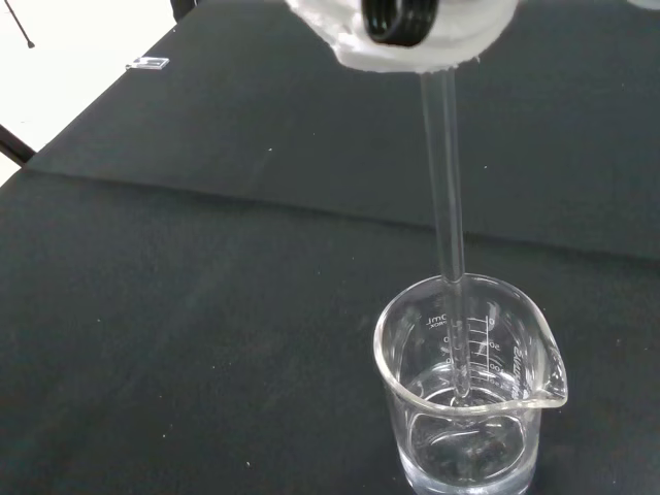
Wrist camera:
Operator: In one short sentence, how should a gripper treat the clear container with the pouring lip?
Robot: Grip it gently and steadily, since it looks like breakable glass.
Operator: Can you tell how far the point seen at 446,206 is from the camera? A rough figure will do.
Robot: 44 cm.
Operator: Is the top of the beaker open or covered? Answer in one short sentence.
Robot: The top of the beaker is open.
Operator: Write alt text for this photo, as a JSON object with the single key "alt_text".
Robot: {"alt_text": "A clear rod held by a gripper reaches down into a beaker on a black surface."}
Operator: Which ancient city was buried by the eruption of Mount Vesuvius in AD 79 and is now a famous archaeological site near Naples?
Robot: Pompeii
